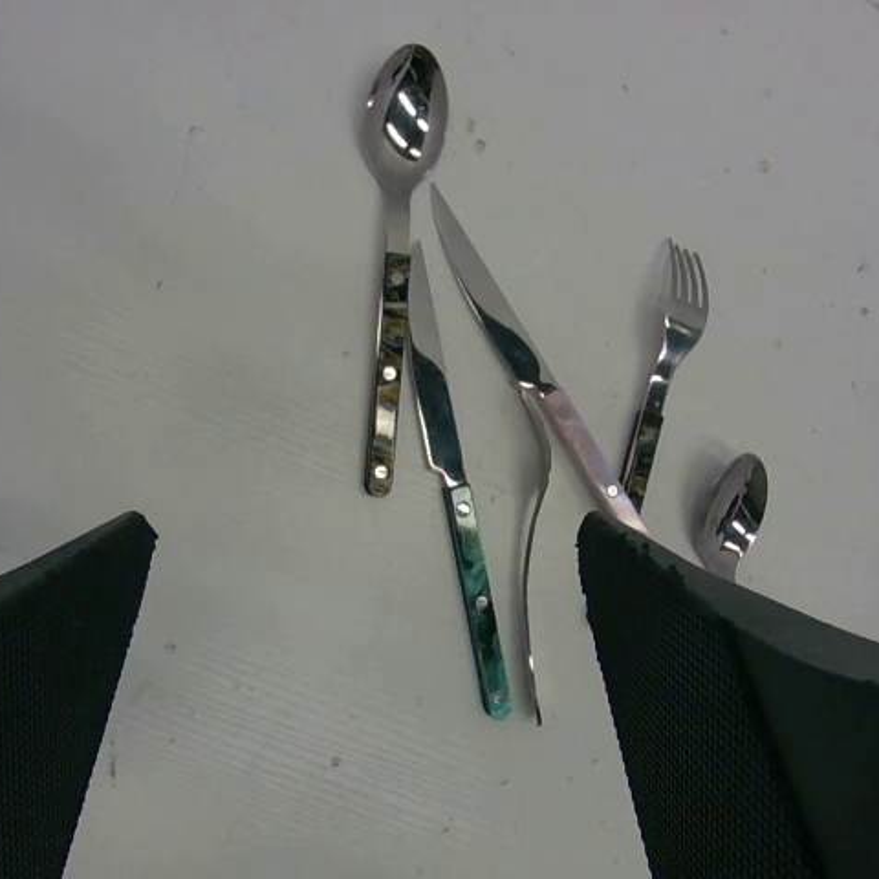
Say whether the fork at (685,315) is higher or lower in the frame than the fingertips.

Higher.

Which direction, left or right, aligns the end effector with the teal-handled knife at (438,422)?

Right.

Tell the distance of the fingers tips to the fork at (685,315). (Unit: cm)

29.1 centimetres.

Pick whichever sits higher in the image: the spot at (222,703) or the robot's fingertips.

The robot's fingertips.

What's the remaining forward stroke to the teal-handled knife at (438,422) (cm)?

15.9 centimetres.

